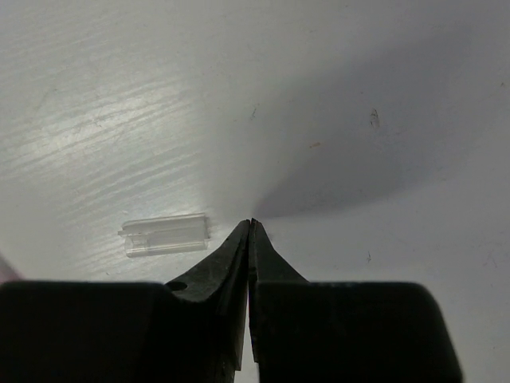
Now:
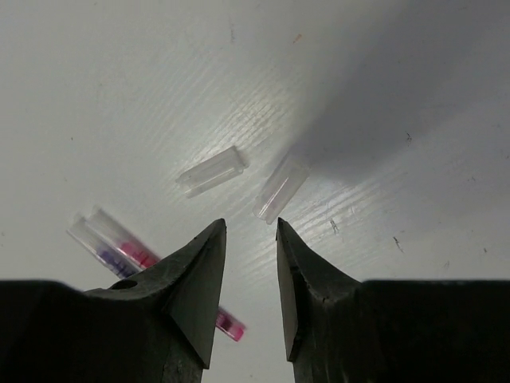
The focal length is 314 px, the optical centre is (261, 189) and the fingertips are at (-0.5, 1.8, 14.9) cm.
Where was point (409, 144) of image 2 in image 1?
[367, 263]
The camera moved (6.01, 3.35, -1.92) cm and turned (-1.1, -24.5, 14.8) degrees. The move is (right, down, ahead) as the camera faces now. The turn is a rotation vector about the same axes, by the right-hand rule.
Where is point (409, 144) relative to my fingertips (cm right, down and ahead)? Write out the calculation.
Same point in image 1: (367, 263)
Lens distortion: small
Without the rotation = (367, 263) rotated by (1.1, 24.5, -14.8) degrees = (575, 219)
Disparity in x = 575 − 409 = 166 px
Pixels from centre = 575 − 261 = 314 px
Depth = (focal length × move right − pixels from centre × move ahead) / disparity = (314 × 6.01 − 314 × (-1.92)) / 166 = (1887.14 − (-602.88)) / 166 = 2490.02 / 166 = 15.0 cm
Right of the camera = (x − centre x) × depth / focal length = (409 − 261) × 15.0 / 314 = 7.1 cm
Down from the camera = (y − centre y) × depth / focal length = (144 − 189) × 15.0 / 314 = -2.1 cm
Offset = (right, down, depth) − fingertips = (7.1, -2.1, 15.0) − (-0.5, 1.8, 14.9) = (7.6, -3.9, 0.1) cm
Between the fingers? no
